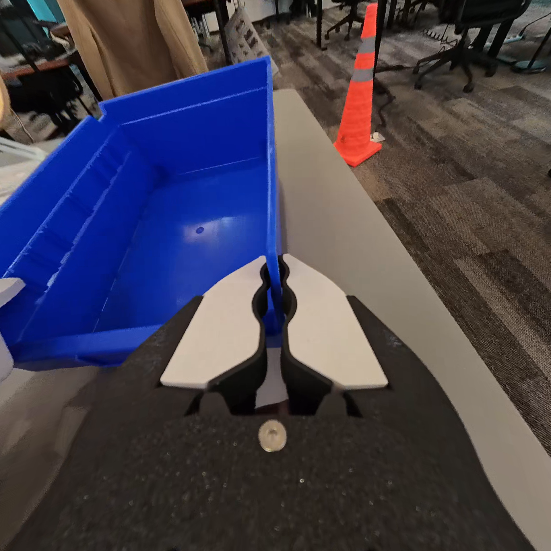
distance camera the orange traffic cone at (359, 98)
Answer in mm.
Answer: It's roughly 1367 millimeters from the lens.
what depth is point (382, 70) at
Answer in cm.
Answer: 236.0 centimeters, roughly.
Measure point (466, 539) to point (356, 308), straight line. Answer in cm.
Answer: I'd say 6.0 centimeters.
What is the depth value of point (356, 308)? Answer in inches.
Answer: It's about 3.5 inches away.
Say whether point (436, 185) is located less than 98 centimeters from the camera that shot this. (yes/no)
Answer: no
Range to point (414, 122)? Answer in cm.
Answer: I'd estimate 179.5 centimeters.
